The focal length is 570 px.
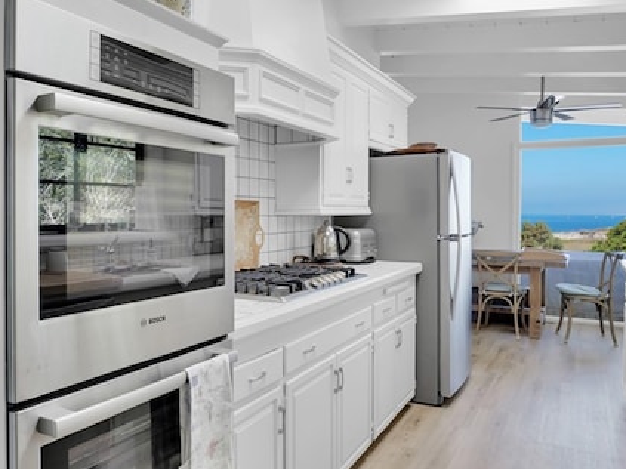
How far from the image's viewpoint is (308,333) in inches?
90.0

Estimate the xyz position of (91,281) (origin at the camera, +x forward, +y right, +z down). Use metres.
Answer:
(1.14, -0.45, 0.10)

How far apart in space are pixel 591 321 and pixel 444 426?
13.4 feet

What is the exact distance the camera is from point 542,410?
12.6 ft

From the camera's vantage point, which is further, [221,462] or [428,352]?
[428,352]

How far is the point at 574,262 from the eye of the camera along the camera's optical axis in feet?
26.7

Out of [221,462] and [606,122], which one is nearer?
[221,462]

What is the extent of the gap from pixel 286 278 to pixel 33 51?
162cm

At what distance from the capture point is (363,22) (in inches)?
165

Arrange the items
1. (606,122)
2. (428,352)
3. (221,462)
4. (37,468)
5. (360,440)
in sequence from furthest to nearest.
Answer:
(606,122)
(428,352)
(360,440)
(221,462)
(37,468)

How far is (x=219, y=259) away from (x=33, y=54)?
0.75 meters

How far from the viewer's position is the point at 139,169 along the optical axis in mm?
1260

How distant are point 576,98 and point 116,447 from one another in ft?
23.2

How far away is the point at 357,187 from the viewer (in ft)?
12.5

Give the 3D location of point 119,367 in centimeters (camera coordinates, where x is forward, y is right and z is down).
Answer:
(120, -42, 28)

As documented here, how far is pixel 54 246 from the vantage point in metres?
1.05

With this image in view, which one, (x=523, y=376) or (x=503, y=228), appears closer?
(x=523, y=376)

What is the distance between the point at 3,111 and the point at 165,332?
62cm

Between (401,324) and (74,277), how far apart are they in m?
2.72

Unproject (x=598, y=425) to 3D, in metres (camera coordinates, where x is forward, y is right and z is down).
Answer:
(3.60, 1.71, 1.15)

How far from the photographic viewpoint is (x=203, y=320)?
1489mm

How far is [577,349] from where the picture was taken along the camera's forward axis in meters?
5.54

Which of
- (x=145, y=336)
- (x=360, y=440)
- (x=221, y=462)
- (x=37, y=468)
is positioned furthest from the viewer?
(x=360, y=440)
